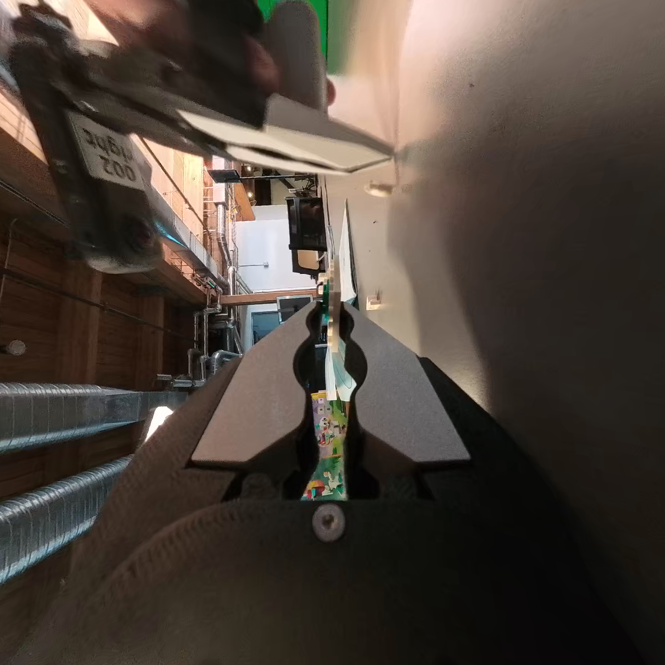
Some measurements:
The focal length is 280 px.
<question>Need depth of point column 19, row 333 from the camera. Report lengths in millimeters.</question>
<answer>Estimated at 2461 mm.</answer>
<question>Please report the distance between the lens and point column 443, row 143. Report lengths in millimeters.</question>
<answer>98 mm, roughly.</answer>
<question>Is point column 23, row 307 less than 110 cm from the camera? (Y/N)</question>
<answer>N</answer>
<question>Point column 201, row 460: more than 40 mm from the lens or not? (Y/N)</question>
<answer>Y</answer>
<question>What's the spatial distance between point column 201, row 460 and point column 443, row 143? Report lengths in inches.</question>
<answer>Around 4.8 in.</answer>
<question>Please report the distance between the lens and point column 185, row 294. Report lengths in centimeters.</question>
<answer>It's about 463.3 cm away.</answer>
